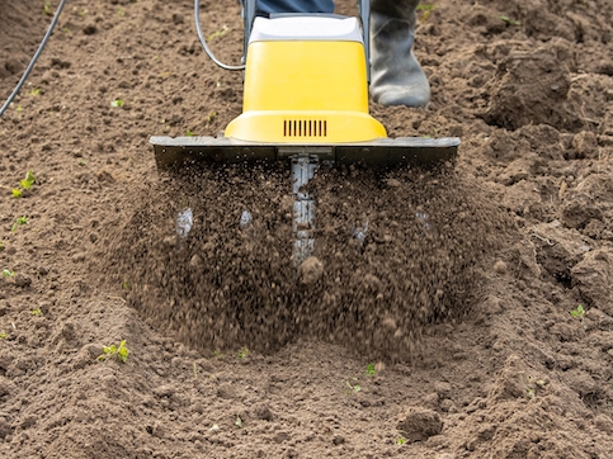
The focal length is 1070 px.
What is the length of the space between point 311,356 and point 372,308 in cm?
22

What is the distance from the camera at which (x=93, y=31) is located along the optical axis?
5098 mm

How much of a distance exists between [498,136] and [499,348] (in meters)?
1.27

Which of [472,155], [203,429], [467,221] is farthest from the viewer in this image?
[472,155]

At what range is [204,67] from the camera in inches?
183

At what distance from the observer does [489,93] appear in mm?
4245

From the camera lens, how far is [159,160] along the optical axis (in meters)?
3.02

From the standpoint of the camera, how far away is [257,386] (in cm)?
291

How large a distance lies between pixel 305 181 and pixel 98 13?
2603 mm

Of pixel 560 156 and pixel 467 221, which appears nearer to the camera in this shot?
pixel 467 221

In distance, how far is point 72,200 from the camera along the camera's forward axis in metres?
3.81

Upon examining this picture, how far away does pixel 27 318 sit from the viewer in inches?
127

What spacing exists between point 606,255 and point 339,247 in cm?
86

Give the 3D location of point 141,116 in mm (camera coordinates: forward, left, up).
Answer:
(4344, 672, 463)

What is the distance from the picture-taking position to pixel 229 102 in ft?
13.9

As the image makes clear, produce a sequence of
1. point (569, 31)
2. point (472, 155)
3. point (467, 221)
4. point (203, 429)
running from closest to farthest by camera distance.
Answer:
point (203, 429), point (467, 221), point (472, 155), point (569, 31)

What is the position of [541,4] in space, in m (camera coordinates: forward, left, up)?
(5.00, -1.10, 1.05)

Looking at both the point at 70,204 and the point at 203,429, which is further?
the point at 70,204

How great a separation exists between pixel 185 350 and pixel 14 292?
27.1 inches

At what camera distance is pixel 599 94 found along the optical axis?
428 cm

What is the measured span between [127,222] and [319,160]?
0.67 meters

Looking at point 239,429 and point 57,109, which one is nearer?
point 239,429

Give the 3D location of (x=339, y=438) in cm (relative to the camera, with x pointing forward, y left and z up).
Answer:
(269, -8, -52)
